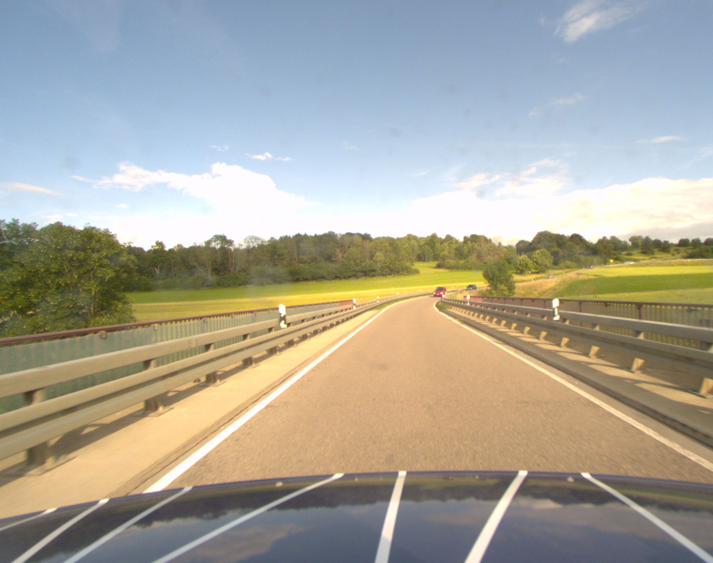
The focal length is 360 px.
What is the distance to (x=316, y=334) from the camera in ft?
40.8

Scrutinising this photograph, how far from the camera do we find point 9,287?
25.5 metres

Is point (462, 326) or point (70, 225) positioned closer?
point (462, 326)

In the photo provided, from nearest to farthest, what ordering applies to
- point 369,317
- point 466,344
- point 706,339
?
point 706,339, point 466,344, point 369,317

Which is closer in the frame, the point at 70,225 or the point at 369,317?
the point at 369,317

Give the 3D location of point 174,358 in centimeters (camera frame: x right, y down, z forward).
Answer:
(-233, 103, 506)

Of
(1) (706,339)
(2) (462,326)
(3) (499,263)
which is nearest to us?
(1) (706,339)

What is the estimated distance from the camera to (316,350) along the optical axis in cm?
997

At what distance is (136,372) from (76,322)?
87.0 ft

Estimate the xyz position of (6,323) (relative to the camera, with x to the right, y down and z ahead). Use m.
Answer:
(-22.49, 2.85, 26.79)

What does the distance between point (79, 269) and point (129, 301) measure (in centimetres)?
389

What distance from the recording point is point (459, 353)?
9021 millimetres

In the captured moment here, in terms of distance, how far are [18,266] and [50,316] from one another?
373 centimetres

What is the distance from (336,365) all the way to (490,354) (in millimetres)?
3884

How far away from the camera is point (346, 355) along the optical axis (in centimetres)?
957

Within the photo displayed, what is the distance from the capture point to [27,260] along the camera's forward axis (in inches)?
999

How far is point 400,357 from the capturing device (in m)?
8.86

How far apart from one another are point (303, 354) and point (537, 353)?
18.9 ft

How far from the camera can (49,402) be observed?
11.3 ft

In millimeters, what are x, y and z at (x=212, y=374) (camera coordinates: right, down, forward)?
(-2082, 1409, 5657)

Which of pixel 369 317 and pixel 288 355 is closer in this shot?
pixel 288 355

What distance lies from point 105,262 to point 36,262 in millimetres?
3412

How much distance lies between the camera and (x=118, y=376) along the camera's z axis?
415 cm
